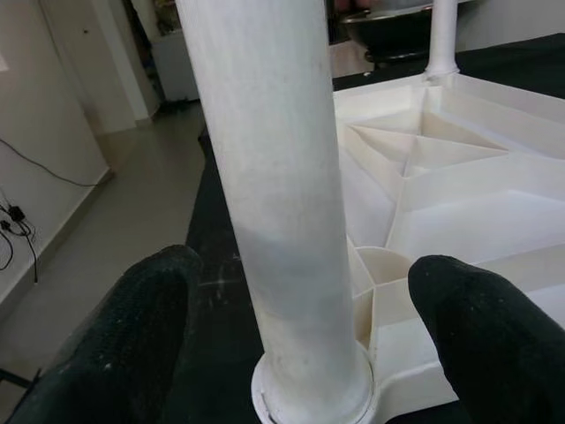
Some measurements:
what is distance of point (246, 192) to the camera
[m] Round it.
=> Estimated at 0.09m.
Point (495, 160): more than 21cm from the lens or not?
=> Yes
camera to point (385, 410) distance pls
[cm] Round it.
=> Roughly 16cm from the viewpoint.
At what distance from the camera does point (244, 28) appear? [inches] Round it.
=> Roughly 3in.
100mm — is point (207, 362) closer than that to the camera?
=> No
